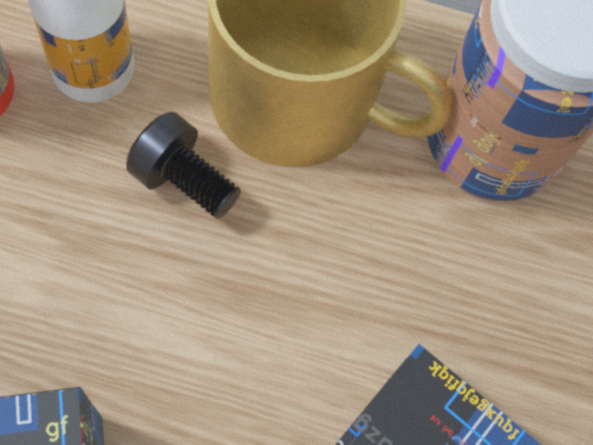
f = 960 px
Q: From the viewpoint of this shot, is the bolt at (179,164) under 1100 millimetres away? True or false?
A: true
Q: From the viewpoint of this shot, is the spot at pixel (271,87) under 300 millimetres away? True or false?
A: false
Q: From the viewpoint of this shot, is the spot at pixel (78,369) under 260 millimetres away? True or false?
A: false
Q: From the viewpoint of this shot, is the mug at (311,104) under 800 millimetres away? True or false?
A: true
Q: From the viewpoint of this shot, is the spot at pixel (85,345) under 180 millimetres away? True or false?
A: false
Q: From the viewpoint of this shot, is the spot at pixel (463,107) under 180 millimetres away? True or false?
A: false
